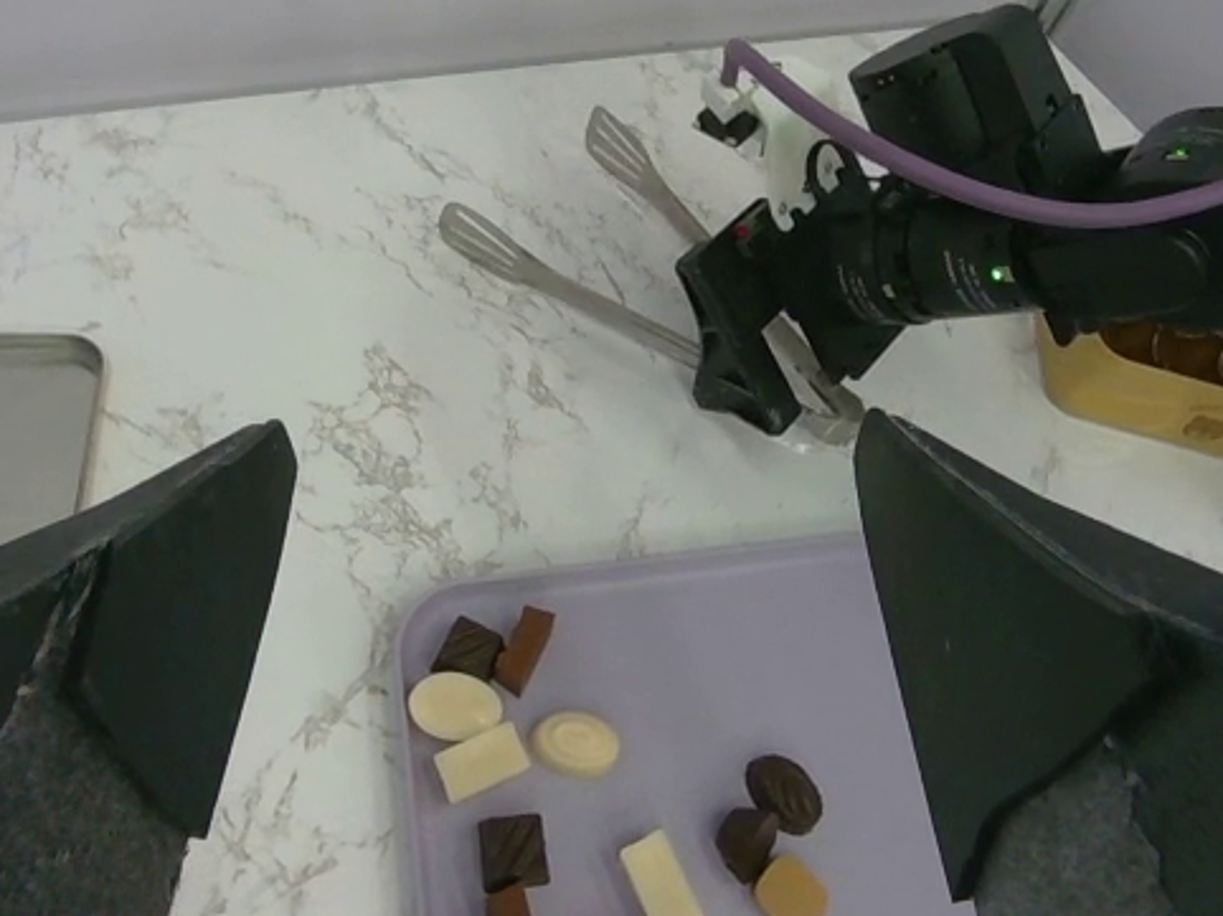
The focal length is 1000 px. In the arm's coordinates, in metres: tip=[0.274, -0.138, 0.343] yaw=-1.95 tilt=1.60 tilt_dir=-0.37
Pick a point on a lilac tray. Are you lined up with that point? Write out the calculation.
Lilac tray: pixel (721, 658)
Spot straight below the gripper: (434, 901)
Error right in the picture ≈ 0.126 m
Error up in the picture ≈ 0.107 m
Picture right, in the arm's axes = (cos(yaw), sin(yaw)) = (cos(-1.95), sin(-1.95)) = (-0.370, -0.929)
Picture up, in the arm's axes = (-sin(yaw), cos(yaw)) = (0.929, -0.370)
Move = error right × picture right + error up × picture up = 0.126 × (-0.370, -0.929) + 0.107 × (0.929, -0.370) = (0.053, -0.157) m
Target = tip + move = (0.274, -0.138) + (0.053, -0.157) = (0.327, -0.295) m
Length of the move = √(0.053² + (-0.157)²) = 0.166 m
Lined up (within 0.02 m)? 0.166 ≥ 0.02, so no
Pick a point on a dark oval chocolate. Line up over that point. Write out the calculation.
Dark oval chocolate: pixel (744, 838)
Spot straight below the gripper: (434, 901)
Error right in the picture ≈ 0.126 m
Error up in the picture ≈ 0.024 m
Picture right, in the arm's axes = (cos(yaw), sin(yaw)) = (cos(-1.95), sin(-1.95)) = (-0.370, -0.929)
Picture up, in the arm's axes = (-sin(yaw), cos(yaw)) = (0.929, -0.370)
Move = error right × picture right + error up × picture up = 0.126 × (-0.370, -0.929) + 0.024 × (0.929, -0.370) = (-0.024, -0.126) m
Target = tip + move = (0.274, -0.138) + (-0.024, -0.126) = (0.250, -0.264) m
Length of the move = √((-0.024)² + (-0.126)²) = 0.128 m
Lined up already (within 0.02 m)? 0.128 ≥ 0.02, so no
